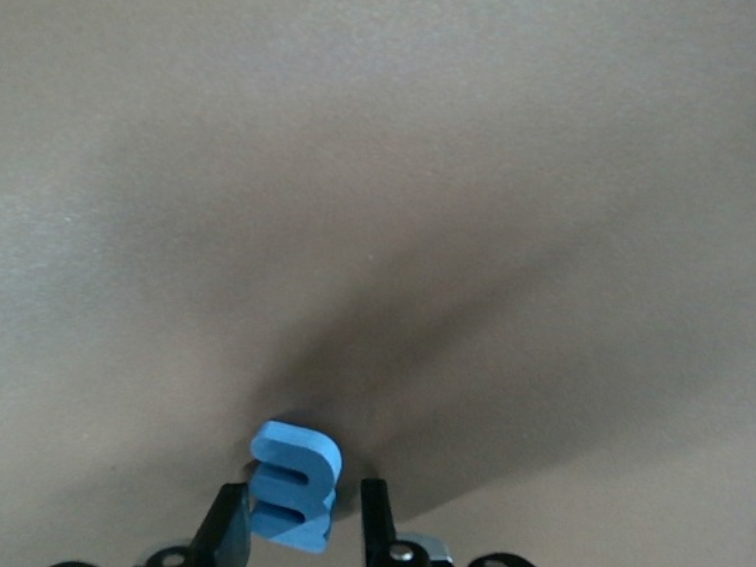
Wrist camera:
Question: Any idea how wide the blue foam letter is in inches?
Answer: 0.9 inches

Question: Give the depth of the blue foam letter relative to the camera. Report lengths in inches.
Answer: 5.8 inches

